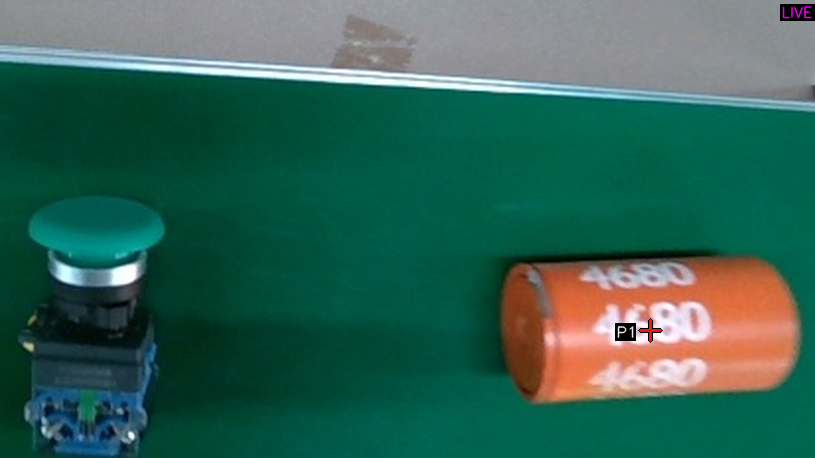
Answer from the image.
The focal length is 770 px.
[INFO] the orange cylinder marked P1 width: 43 millimeters
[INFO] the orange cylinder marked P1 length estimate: 95 millimeters
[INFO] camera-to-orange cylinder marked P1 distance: 235 millimeters
